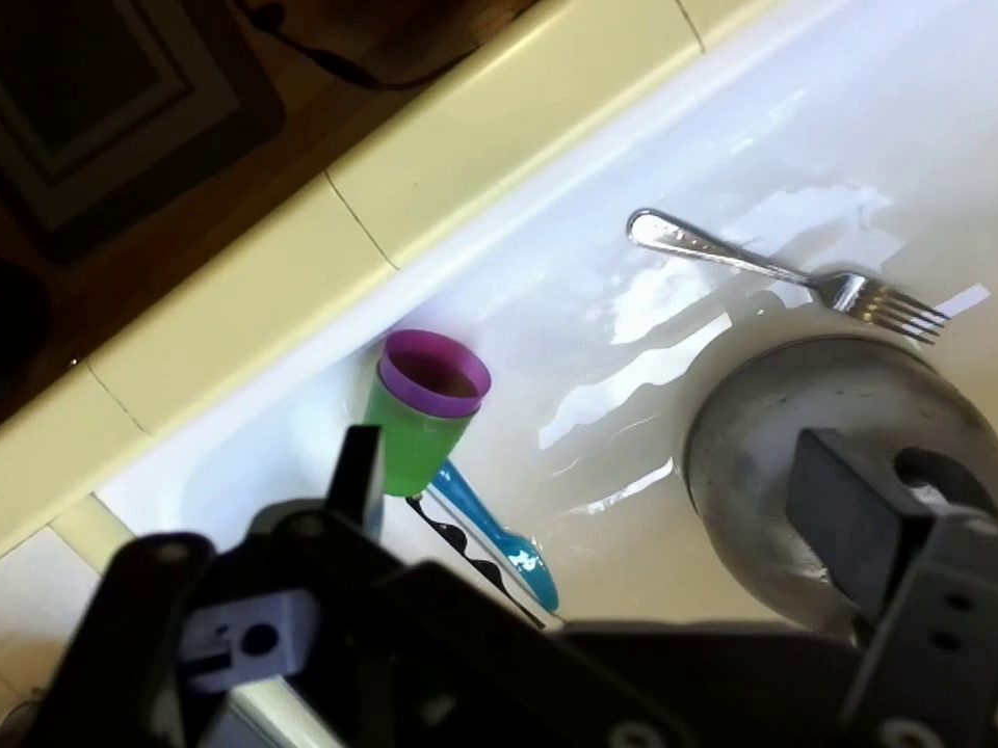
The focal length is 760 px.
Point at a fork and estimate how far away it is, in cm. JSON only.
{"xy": [855, 294], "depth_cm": 50.4}
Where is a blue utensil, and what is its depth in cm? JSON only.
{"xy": [517, 549], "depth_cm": 61.0}
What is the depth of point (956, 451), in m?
0.428
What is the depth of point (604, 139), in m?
0.334
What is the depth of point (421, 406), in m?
0.489
